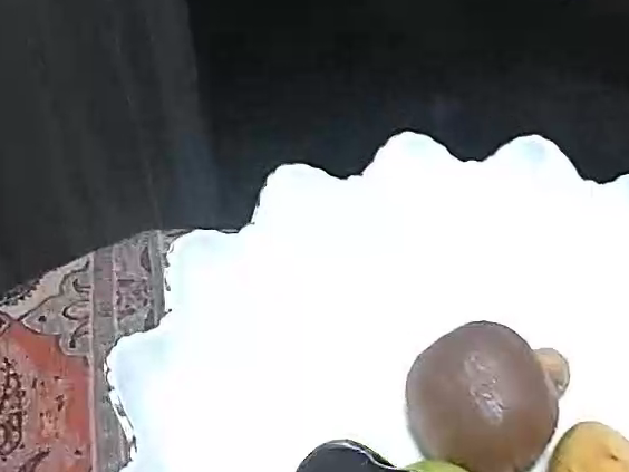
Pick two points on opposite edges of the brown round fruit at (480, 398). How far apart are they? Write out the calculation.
Real size ~ 6.0 cm
Opposite edges: (412, 367), (553, 431)
Size in pixels = sqrt((553 - 412)**2 + (431 - 367)**2) = 155 px
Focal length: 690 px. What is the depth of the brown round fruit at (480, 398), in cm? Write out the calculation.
Distance = focal length * real size / size in pixels = 690 * 6.0 / 155 = 26.7 cm
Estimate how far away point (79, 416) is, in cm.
30.7
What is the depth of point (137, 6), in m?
0.491
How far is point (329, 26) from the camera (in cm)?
46.3
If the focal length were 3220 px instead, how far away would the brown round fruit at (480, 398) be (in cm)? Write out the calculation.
Distance = focal length * real size / size in pixels = 3220 * 6.0 / 155 = 124.6 cm
